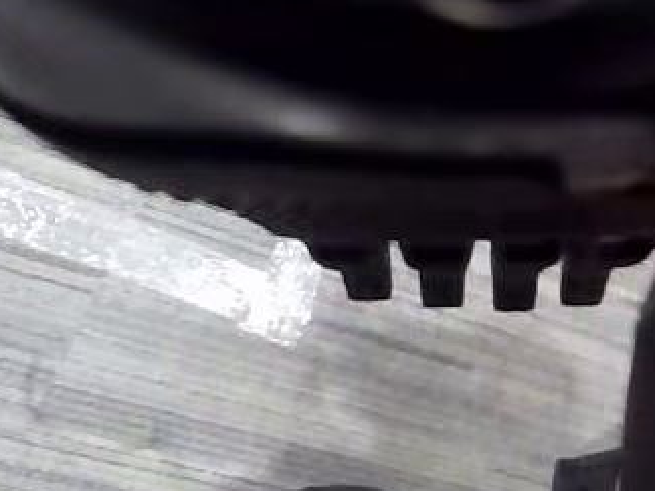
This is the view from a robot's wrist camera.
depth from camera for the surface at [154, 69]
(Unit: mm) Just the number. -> 62
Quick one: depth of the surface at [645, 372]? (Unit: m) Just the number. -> 0.058
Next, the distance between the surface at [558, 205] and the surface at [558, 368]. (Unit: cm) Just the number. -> 62.3
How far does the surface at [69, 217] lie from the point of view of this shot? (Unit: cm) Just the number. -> 60.8
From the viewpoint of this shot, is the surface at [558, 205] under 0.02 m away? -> Nope.
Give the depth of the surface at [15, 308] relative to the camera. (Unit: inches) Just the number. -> 22.7
